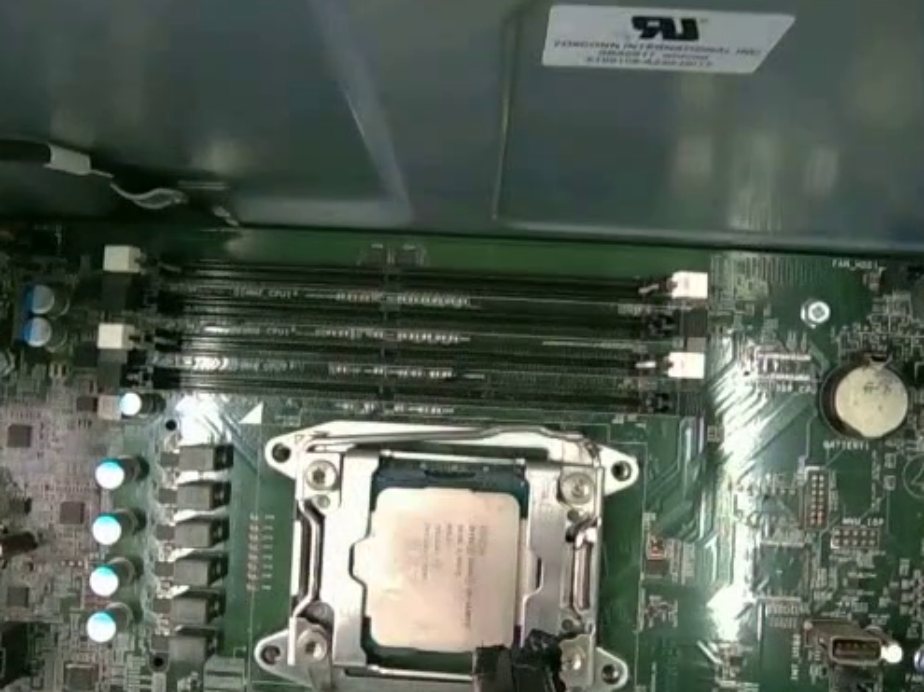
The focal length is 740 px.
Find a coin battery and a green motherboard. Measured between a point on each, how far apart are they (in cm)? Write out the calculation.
Coin battery: pixel (861, 398), depth ~ 20.2 cm
Green motherboard: pixel (768, 528), depth ~ 20.7 cm
Difference in the image plane ~ 4.4 cm
Depth difference = 20.7 - 20.2 = 0.5 cm
Distance = sqrt(difference in the image plane**2 + depth difference**2) = sqrt(4.4**2 + 0.5**2) = 4.4 cm
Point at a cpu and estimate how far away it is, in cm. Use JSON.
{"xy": [441, 566], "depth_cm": 20.0}
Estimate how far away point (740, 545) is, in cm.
20.7
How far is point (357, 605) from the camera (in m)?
0.201
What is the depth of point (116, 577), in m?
0.201
